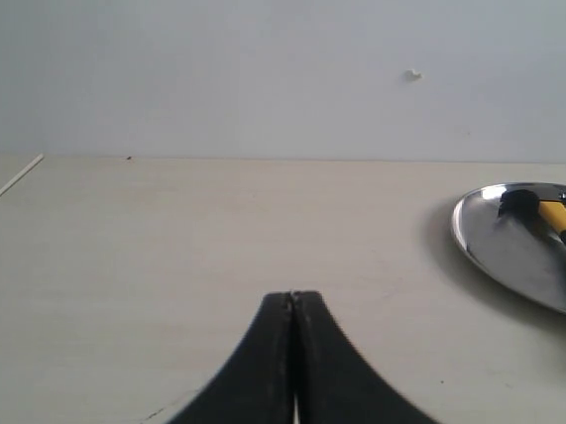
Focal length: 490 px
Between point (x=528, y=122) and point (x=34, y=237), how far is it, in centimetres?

62.9 centimetres

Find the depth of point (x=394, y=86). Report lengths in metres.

0.636 metres

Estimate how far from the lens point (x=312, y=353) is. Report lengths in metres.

0.087 metres

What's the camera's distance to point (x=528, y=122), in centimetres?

66.1 centimetres

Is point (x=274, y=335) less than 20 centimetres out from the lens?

Yes

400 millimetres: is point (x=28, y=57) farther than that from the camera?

Yes

